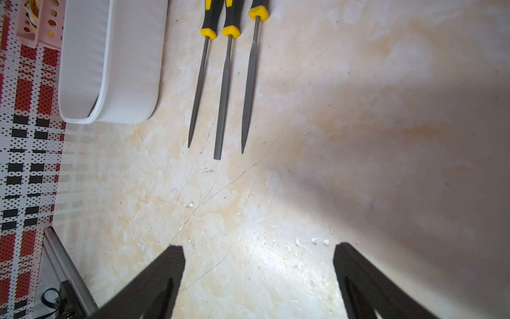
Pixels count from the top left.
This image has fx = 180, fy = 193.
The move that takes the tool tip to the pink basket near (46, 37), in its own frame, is 331 mm to the left, 120 mm up and 261 mm forward.
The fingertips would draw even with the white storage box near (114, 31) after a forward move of 153 mm.
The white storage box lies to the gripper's left.
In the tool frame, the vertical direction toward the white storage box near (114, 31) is up.
